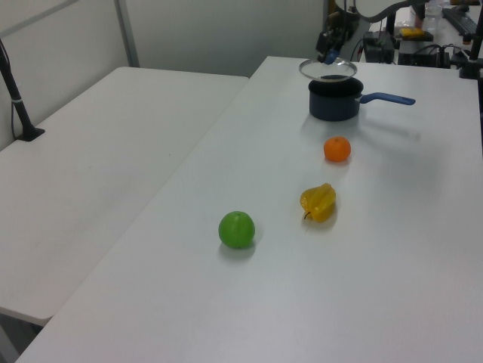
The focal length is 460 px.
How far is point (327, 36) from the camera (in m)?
1.239
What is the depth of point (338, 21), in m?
1.222
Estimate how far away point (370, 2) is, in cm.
102.9
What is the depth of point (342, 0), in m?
1.173
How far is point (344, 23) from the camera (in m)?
1.218
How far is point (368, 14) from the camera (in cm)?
104.9
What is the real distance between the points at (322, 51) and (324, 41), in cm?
3.2
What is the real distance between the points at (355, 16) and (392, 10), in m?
0.193
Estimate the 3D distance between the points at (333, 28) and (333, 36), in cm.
2.5
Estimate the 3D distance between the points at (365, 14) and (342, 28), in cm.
17.9
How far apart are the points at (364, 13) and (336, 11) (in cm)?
17.3
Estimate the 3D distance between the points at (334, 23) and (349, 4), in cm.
7.5
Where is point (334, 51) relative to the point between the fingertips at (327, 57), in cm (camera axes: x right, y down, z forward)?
2.2, -1.9, 1.1
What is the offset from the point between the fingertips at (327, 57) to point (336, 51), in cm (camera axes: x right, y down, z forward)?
2.7, -1.9, 0.4
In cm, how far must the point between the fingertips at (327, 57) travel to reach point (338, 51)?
3.6
